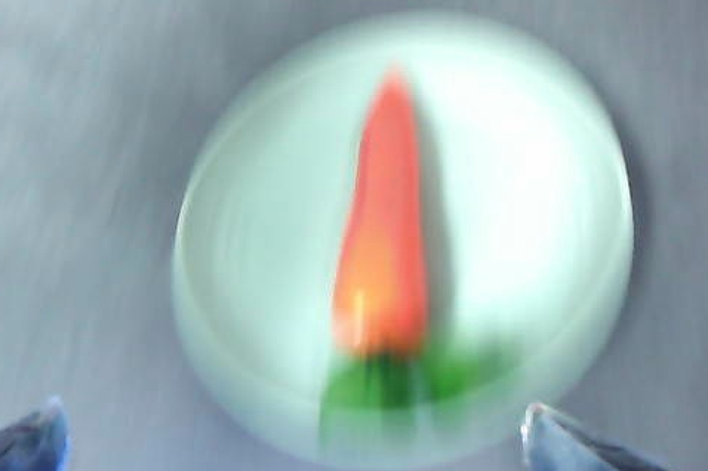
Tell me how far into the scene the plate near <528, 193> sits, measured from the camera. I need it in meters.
0.29 m.
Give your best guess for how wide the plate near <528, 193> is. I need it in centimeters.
21 cm.
